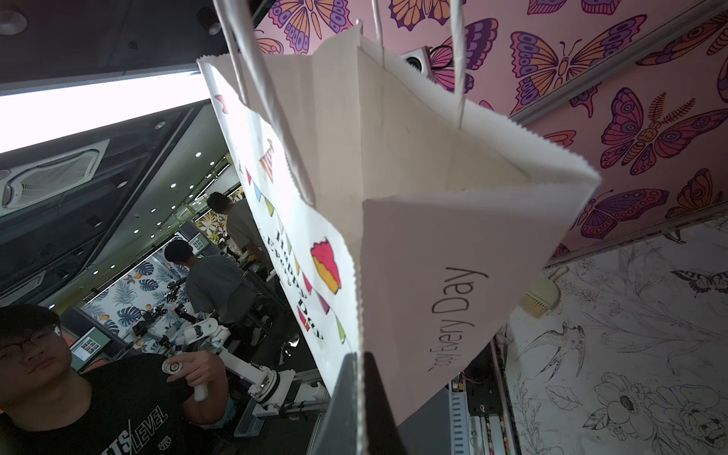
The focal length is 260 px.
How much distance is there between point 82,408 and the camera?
643 mm

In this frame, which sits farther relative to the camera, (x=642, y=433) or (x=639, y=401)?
(x=639, y=401)

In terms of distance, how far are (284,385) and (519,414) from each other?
2.665 feet

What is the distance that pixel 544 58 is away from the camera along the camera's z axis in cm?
55.1

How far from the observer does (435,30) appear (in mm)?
577

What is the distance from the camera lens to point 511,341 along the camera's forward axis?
25.18 inches

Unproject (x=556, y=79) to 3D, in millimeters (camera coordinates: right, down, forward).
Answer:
(438, -295, 563)

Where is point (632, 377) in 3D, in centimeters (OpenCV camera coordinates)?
(49.7, 26.0, 46.2)

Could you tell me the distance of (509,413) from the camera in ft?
1.774

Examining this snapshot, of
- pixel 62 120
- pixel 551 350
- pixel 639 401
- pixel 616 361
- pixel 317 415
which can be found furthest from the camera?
pixel 317 415

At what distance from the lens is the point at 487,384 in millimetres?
596

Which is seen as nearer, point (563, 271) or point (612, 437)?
point (612, 437)

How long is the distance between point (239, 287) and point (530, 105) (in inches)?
107.42

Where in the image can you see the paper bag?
(433, 236)

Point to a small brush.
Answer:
[540,295]

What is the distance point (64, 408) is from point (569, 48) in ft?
4.528

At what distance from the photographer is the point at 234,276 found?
262.0 centimetres

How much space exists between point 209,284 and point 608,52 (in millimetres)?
2809

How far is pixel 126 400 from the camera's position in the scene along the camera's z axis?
696mm
